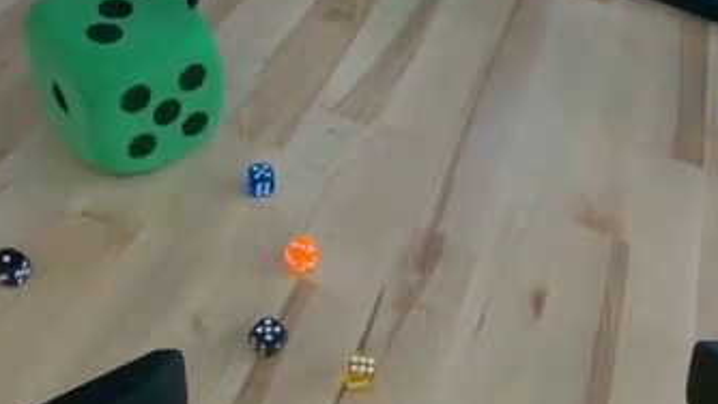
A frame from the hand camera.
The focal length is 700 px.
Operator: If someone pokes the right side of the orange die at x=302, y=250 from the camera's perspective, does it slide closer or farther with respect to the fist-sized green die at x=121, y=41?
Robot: closer
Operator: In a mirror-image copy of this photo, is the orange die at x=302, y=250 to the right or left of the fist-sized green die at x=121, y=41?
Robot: left
